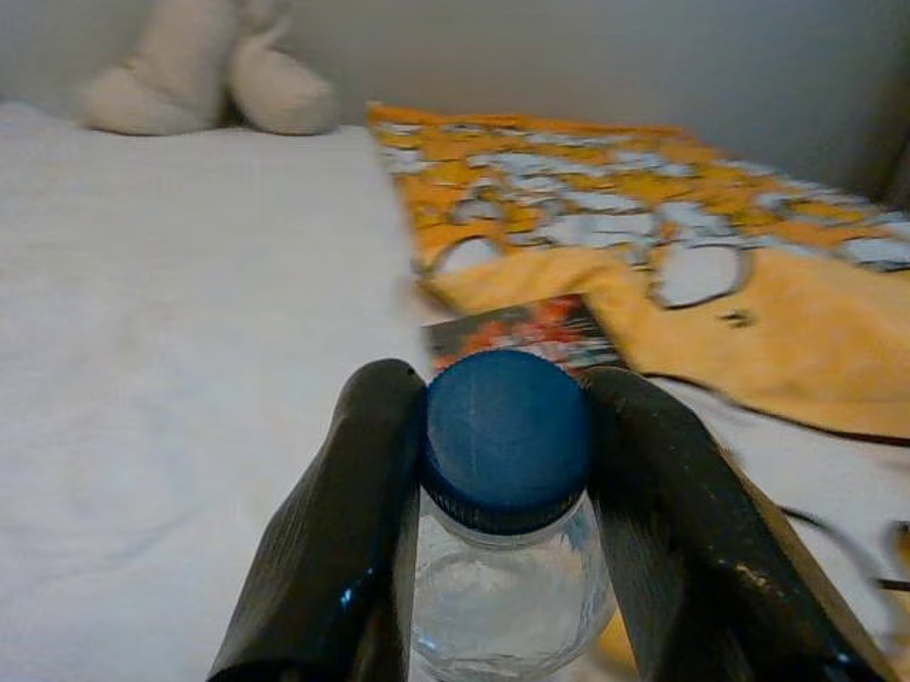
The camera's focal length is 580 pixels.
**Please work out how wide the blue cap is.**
That'd be about 0.025 m.

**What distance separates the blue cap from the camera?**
0.085 m.

